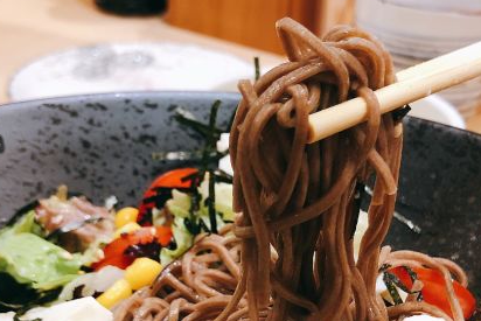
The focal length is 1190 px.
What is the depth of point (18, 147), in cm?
46.9
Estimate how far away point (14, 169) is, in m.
0.468
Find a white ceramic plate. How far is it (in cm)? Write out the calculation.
Location: (129, 70)
Edges: (12, 77), (252, 65)
Size in pixels = sqrt((252 - 12)^2 + (77 - 65)^2) = 240 px
True size ≈ 13.1 cm
Depth = focal length * true size / size in pixels = 1190 * 13.1 / 240 = 65.0 cm
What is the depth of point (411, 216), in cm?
47.0
